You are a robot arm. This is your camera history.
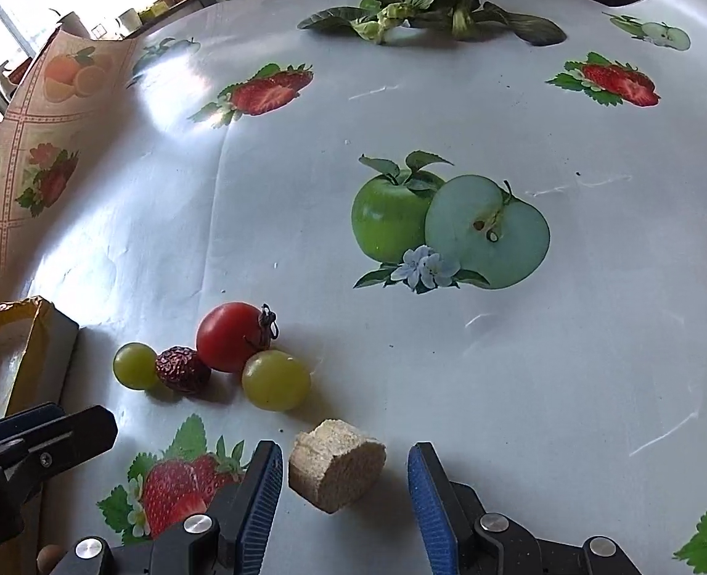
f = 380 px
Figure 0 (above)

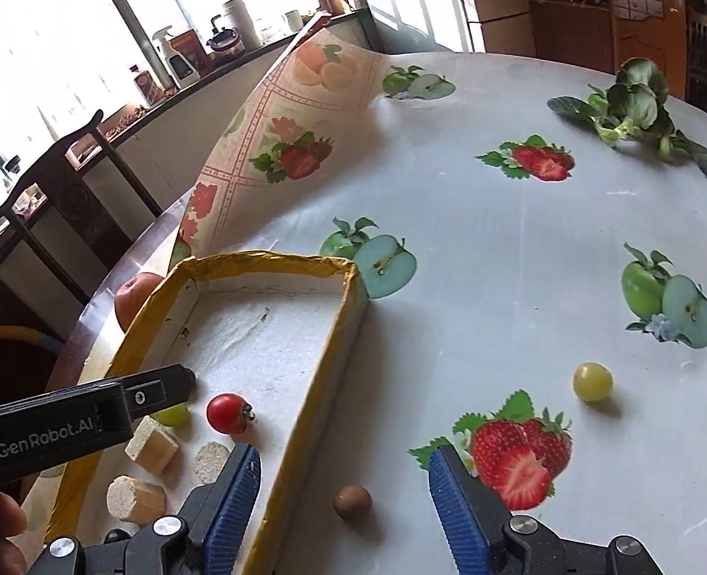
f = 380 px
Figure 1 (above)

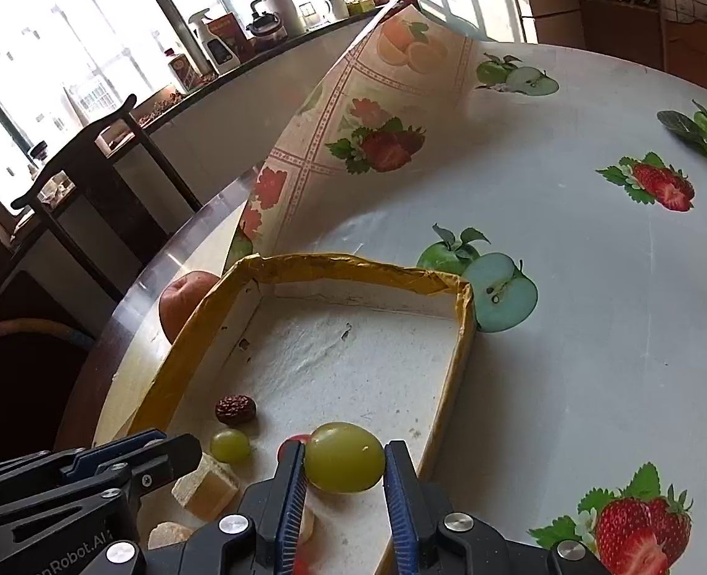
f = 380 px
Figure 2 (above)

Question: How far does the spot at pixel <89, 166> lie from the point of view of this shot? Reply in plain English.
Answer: Approximately 83.2 centimetres.

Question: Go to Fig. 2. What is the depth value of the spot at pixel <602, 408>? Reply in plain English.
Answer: Close to 17.1 centimetres.

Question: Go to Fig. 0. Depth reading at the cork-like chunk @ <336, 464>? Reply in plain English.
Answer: Roughly 10.1 centimetres from the viewpoint.

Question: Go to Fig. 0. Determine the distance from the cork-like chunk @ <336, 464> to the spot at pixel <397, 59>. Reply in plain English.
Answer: Straight line: 25.9 centimetres.

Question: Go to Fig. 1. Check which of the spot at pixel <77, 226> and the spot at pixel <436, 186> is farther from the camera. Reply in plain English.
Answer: Farther: the spot at pixel <77, 226>

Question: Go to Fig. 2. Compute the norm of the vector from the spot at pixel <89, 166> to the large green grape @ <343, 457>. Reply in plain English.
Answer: ~110.0 centimetres

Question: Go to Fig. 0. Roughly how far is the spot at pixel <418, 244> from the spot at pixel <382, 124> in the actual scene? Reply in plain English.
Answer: Somewhere around 8.6 centimetres.

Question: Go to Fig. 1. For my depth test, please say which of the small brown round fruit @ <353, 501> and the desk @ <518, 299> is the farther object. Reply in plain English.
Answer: The desk is farther.

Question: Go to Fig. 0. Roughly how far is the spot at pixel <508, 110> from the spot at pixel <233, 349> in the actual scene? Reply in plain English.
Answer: approx 19.8 centimetres

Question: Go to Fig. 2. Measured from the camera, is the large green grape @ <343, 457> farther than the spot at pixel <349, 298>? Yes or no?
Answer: no

